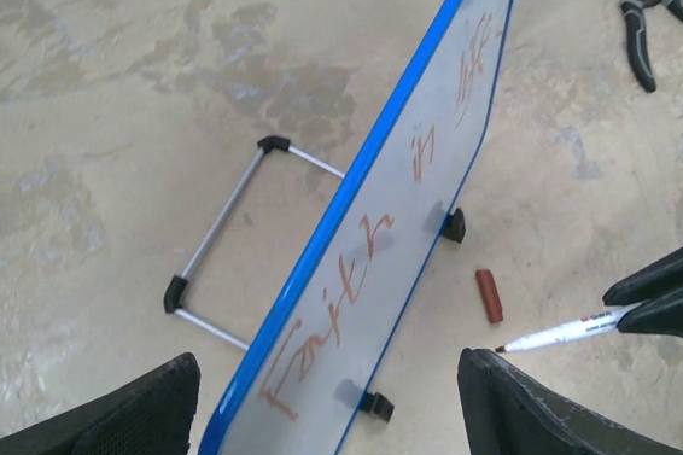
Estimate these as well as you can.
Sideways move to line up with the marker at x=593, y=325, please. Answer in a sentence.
In the left-right direction, the marker at x=593, y=325 is displaced from the claw by 11.9 cm right.
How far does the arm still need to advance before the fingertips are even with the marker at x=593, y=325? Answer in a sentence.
The forward distance from the fingertips along the gripper's pointing direction to the marker at x=593, y=325 is 6.7 cm.
